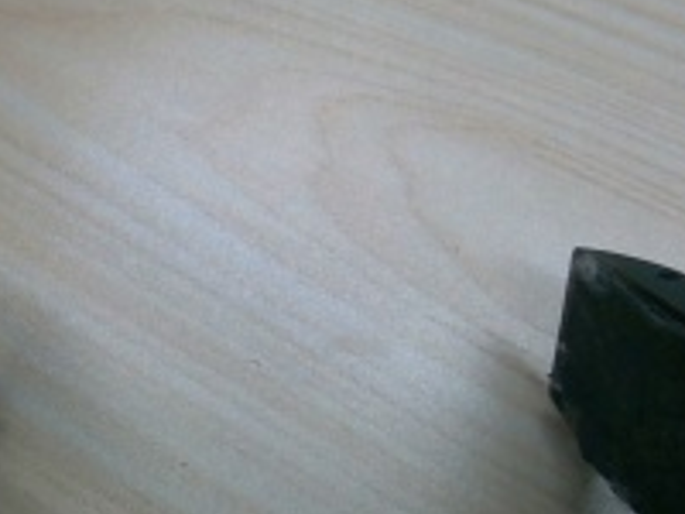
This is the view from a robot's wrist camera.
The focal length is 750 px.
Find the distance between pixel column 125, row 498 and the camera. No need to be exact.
Approximately 93 millimeters.

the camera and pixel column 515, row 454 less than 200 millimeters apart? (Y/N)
Y

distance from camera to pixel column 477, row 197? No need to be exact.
It's about 123 millimeters away.

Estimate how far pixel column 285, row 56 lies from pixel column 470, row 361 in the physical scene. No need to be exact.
It comes to 61 millimeters.

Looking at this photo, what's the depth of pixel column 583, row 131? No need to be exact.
132 millimeters from the camera.

